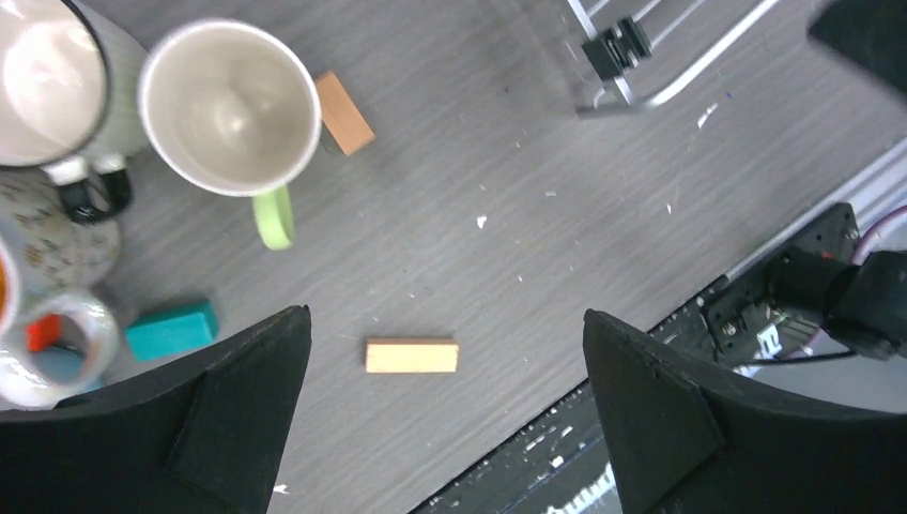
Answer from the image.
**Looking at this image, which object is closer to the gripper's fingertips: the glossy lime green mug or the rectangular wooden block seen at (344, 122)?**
the rectangular wooden block

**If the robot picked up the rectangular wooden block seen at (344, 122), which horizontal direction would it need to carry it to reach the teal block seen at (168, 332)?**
left

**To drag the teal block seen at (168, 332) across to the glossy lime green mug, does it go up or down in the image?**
up

